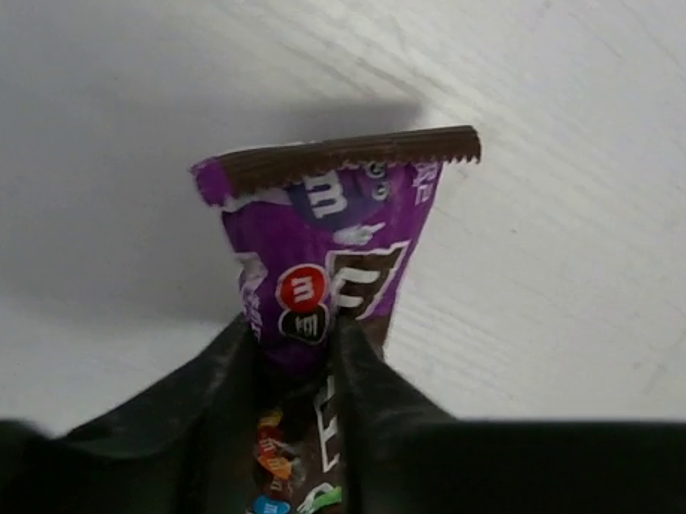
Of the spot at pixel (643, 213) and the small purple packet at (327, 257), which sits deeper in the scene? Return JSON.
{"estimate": "spot at pixel (643, 213)"}
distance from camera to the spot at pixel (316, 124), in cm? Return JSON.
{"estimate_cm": 13.7}
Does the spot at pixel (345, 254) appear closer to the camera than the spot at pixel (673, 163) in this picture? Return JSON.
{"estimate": true}
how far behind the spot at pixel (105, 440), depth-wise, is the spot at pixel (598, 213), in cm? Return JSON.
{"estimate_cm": 10.0}
